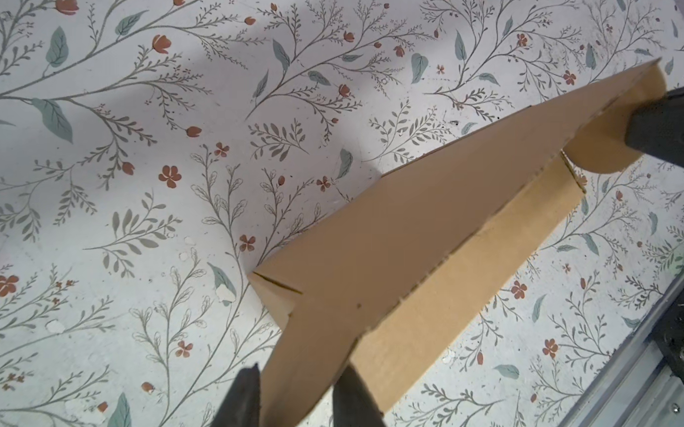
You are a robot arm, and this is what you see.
The z-distance from the camera to the surface at (286, 187) is two hundred eighty-four millimetres.
As for the surface at (438, 2) and the surface at (70, 97), the farther away is the surface at (438, 2).
Between the surface at (595, 341) and the surface at (259, 257), the one more in the foreground is the surface at (259, 257).
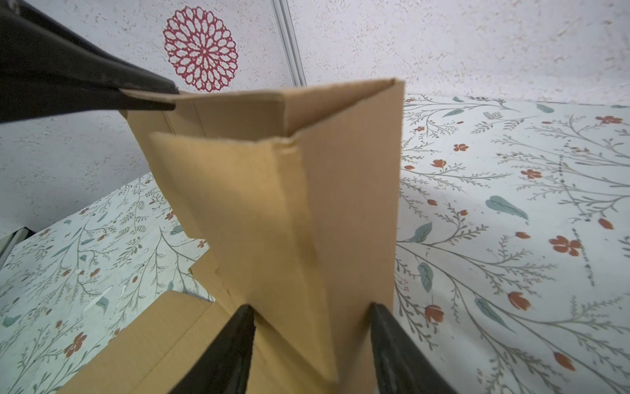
The z-distance from the camera to the surface at (563, 163) is two hundred sixteen millimetres.
As for the surface at (430, 304) and the surface at (106, 215), the farther away is the surface at (106, 215).
Between the surface at (199, 316) and the surface at (430, 88), the one more in the foreground is the surface at (199, 316).
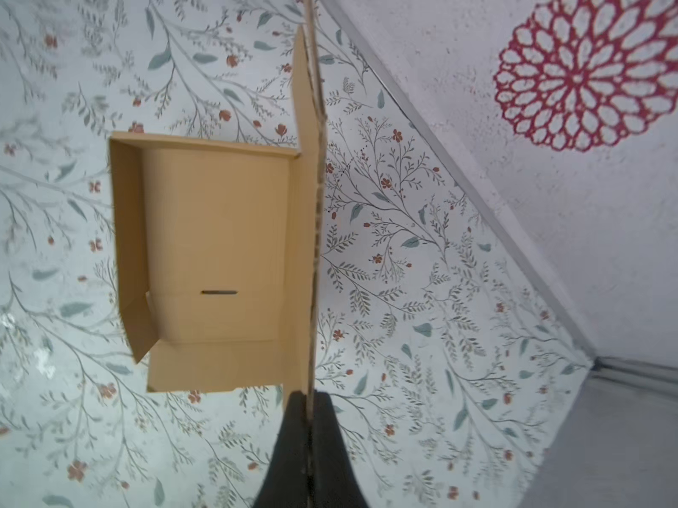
The z-distance from the camera to the surface at (524, 345) is five hundred two millimetres.
As for the thin dark slit seen at (219, 292) and the surface at (420, 233), the farther away is the surface at (420, 233).
Between the surface at (539, 259) and the surface at (116, 26), the one more in the foreground is the surface at (116, 26).
